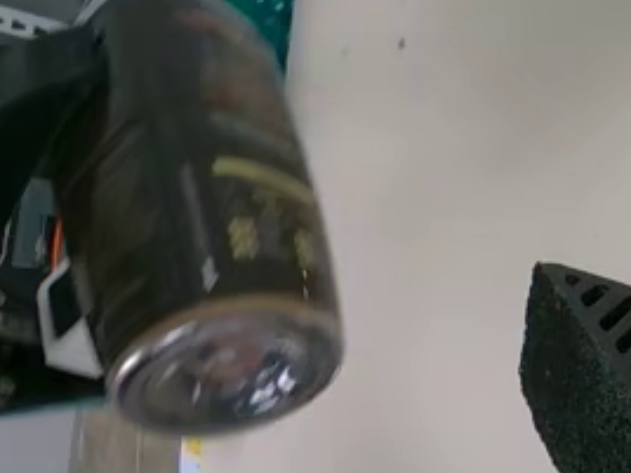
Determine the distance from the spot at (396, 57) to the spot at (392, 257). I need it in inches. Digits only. 4.9
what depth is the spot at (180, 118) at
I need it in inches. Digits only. 9.3
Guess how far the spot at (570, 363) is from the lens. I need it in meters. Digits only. 0.106
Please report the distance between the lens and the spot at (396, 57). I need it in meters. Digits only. 0.584
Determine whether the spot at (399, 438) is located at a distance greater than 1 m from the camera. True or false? false
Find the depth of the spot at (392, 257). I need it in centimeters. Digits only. 56.2
